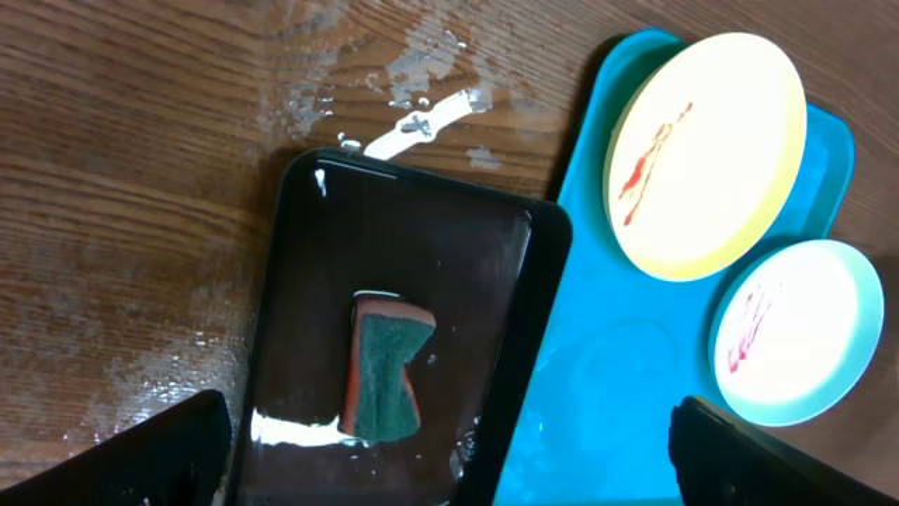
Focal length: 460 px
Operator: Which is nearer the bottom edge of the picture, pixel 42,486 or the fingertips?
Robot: pixel 42,486
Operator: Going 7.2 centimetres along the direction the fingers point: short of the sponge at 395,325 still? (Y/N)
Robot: Y
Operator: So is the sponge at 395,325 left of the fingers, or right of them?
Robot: left
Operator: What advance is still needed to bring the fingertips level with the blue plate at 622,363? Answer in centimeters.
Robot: roughly 25 centimetres
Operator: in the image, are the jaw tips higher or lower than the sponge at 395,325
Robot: lower
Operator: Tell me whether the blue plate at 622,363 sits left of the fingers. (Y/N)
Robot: N
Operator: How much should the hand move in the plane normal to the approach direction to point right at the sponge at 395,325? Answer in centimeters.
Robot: 4 centimetres to the left, 10 centimetres down
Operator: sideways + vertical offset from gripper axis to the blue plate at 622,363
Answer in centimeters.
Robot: 15 centimetres to the right, 19 centimetres down
